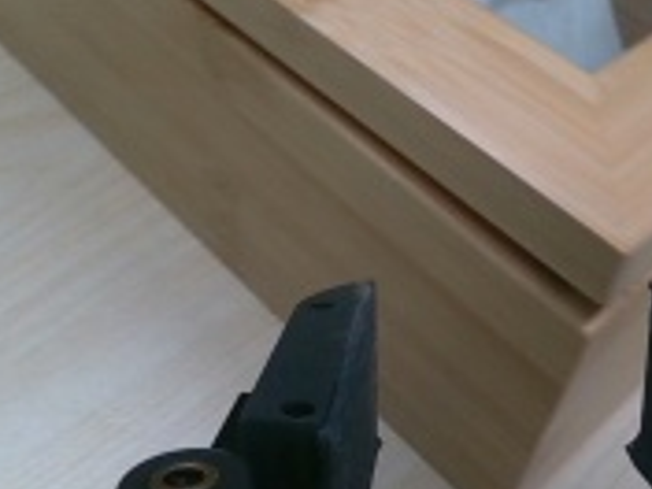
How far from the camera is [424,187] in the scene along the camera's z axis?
12.1cm

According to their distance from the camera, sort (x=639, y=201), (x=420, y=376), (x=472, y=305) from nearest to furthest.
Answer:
(x=639, y=201), (x=472, y=305), (x=420, y=376)

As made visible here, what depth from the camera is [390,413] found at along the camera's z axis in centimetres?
17.1

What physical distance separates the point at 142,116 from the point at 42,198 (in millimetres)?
44

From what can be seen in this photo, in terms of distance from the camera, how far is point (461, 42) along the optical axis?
0.121 m

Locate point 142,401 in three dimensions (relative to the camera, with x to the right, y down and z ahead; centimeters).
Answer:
(-4.0, 3.5, 18.2)

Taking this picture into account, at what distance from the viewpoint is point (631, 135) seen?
11.0 cm

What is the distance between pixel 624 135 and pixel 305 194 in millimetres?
60

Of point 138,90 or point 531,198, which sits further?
point 138,90

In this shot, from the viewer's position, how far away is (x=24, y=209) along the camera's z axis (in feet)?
0.716

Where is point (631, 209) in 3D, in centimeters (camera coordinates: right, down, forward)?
(4.0, -0.5, 10.1)

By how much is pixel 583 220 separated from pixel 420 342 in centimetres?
5.1

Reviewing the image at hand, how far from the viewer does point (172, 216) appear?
0.217m

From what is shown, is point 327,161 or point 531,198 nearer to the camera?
point 531,198

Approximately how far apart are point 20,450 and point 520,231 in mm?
120

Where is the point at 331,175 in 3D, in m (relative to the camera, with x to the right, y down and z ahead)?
(0.002, -0.011, 0.138)

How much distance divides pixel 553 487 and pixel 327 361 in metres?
0.104

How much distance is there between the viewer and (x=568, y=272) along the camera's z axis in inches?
4.18

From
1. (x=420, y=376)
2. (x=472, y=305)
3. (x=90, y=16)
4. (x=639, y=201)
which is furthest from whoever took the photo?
(x=90, y=16)

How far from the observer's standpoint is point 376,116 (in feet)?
0.401

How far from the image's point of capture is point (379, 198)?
0.130 metres

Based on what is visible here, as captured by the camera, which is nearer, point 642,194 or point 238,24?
point 642,194
